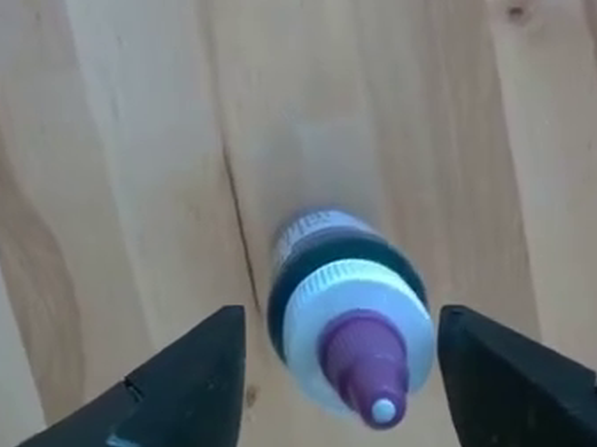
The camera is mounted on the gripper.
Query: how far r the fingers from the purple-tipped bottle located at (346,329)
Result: 0.012m
